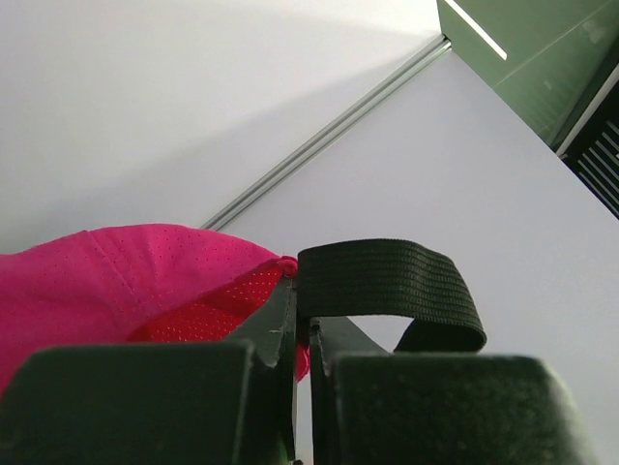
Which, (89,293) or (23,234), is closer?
(89,293)

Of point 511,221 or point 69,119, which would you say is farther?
point 511,221

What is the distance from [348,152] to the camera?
2.949 feet

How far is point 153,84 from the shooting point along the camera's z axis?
0.570m

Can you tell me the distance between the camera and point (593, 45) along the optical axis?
1618mm

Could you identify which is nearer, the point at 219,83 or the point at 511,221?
the point at 219,83

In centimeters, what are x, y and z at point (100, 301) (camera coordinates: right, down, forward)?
(-9.0, 2.8, 16.0)

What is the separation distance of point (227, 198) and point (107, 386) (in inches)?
36.78

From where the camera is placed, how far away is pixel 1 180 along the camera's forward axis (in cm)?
56.3

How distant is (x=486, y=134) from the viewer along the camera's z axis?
2.611 ft

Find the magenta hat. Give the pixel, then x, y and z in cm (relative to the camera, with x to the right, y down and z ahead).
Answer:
[126, 281], at (-7.9, 1.9, 16.1)

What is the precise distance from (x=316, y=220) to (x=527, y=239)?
17.41 inches

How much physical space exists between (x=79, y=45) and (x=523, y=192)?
78.2 cm

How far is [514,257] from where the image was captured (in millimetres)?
732

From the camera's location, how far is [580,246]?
2.287 feet

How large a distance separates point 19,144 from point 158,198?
28.6 centimetres

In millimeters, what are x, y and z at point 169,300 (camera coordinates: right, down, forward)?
(-61, 28, 161)

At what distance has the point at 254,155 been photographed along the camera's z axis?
0.859 m
